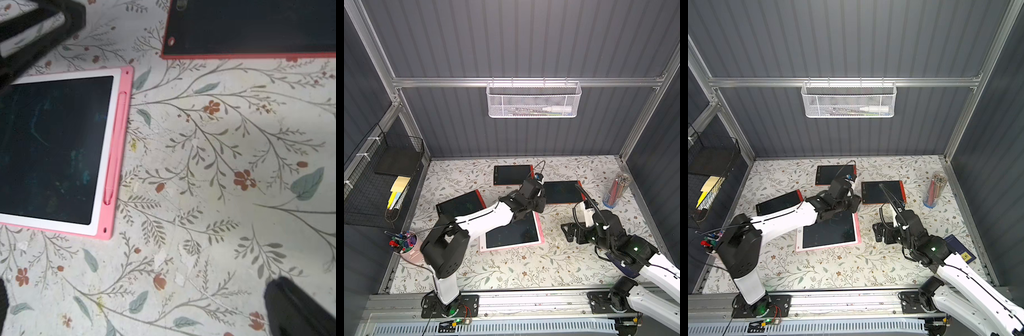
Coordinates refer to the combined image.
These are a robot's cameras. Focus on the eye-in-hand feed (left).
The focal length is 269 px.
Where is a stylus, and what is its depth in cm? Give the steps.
Position in the image: (115, 149)
Opposite edges: (108, 204), (124, 91)
Apparent size = √((124 − 108)² + (204 − 91)²) = 114 px
Actual size ≈ 12.2 cm
Depth = focal length × actual size / apparent size = 269 × 12.2 / 114 = 28.8 cm
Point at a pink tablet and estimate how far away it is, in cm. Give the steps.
Position in the image: (26, 149)
Opposite edges: (18, 226), (37, 75)
Apparent size = √((37 − 18)² + (226 − 75)²) = 152 px
Actual size ≈ 18.8 cm
Depth = focal length × actual size / apparent size = 269 × 18.8 / 152 = 33.3 cm
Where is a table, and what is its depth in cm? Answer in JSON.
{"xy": [307, 195], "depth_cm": 22.5}
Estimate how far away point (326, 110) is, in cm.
24.2
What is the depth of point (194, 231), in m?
0.246
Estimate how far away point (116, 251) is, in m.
0.264
